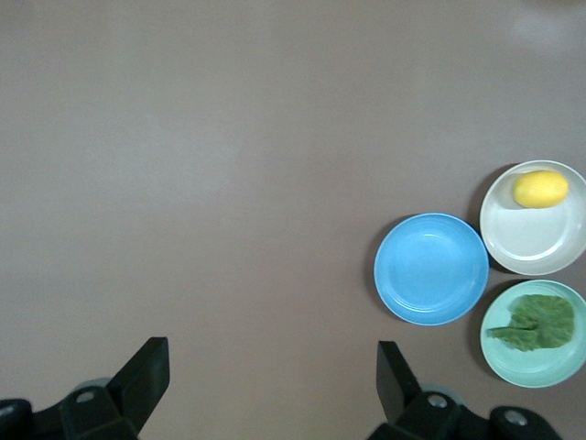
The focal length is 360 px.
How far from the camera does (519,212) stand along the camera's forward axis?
617 mm

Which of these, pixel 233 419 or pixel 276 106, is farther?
pixel 233 419

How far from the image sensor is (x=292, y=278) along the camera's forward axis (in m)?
0.636

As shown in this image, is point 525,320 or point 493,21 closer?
point 493,21

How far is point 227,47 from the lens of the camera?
1.961ft

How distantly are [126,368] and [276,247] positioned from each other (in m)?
0.504

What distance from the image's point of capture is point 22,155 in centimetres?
61.7

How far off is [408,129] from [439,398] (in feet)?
1.870

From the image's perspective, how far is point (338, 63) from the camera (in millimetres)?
600

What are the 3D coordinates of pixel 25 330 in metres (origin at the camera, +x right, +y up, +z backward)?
(-0.498, -0.196, -0.648)

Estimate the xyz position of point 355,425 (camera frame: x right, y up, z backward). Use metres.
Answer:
(0.113, -0.379, -0.663)

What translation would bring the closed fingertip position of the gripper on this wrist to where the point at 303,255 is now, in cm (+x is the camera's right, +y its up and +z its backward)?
(2.4, 0.7, -46.8)

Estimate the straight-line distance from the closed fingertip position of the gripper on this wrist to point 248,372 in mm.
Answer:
539

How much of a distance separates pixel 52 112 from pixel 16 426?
66.6 cm

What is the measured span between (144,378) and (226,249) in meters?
0.509

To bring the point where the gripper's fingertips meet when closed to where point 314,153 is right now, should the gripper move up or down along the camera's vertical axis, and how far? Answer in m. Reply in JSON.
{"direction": "up", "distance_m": 0.184}

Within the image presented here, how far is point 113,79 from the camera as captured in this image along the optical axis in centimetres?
60.3

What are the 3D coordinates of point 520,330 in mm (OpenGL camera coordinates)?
(406, -192, -635)

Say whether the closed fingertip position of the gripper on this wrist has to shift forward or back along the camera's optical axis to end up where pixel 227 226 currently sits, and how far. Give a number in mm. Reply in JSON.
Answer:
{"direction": "forward", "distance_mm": 463}

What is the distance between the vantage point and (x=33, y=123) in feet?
2.005

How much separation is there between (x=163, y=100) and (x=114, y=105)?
0.279 ft

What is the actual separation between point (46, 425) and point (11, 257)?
0.690 metres

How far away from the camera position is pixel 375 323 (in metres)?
0.644

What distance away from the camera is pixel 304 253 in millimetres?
631

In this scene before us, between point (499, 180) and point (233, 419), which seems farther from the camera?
point (233, 419)
